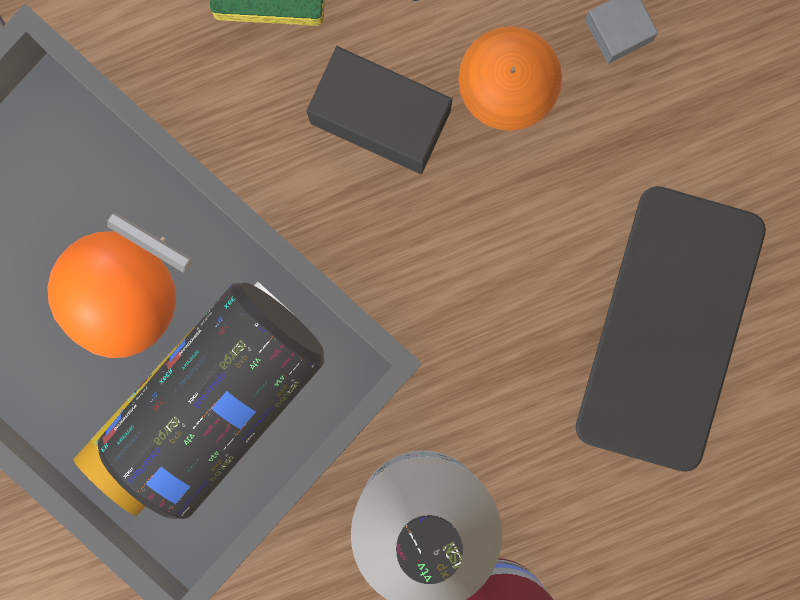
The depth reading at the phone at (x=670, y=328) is 1.25 meters.
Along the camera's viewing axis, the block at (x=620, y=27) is 1.24 meters out.
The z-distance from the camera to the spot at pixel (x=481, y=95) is 1.22 meters.
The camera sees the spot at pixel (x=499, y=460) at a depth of 1.26 meters.
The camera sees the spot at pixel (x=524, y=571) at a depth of 1.20 meters.
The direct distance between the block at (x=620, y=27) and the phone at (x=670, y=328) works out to 0.18 meters.
